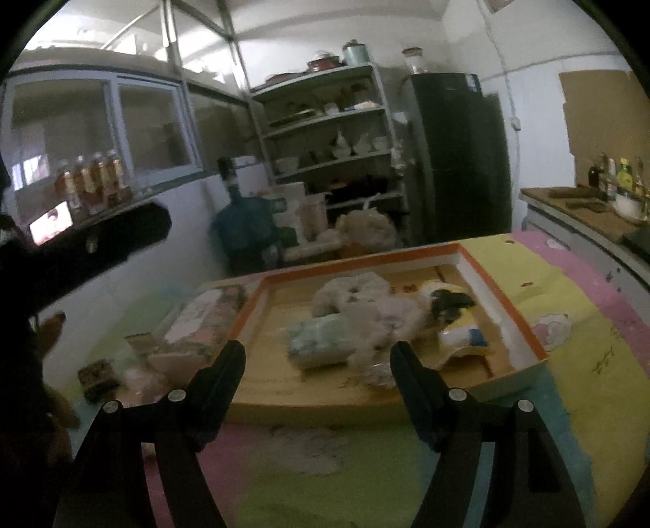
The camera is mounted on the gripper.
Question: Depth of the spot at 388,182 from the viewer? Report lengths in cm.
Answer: In camera coordinates, the spot at 388,182 has a depth of 187.3 cm.

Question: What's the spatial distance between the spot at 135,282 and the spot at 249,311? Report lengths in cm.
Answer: A string stretched from the spot at 135,282 to the spot at 249,311 would measure 51.0 cm.

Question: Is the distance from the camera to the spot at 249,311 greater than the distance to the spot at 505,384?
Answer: yes

